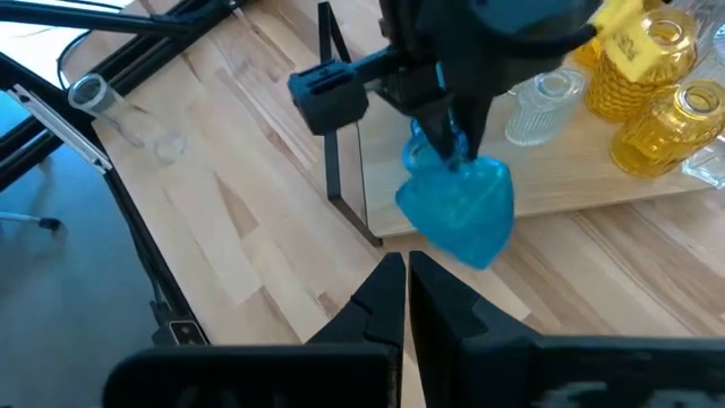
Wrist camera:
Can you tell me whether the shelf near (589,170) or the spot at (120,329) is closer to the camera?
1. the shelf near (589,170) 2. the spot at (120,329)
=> 1.
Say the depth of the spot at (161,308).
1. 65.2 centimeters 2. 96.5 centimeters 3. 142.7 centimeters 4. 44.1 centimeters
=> 4.
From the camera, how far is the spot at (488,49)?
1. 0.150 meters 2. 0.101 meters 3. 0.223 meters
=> 1.
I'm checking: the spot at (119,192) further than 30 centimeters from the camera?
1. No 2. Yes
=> 2.
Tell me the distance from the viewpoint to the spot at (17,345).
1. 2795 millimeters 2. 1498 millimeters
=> 2.
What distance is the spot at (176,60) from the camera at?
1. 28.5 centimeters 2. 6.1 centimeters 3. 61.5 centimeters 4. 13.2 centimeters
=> 3.
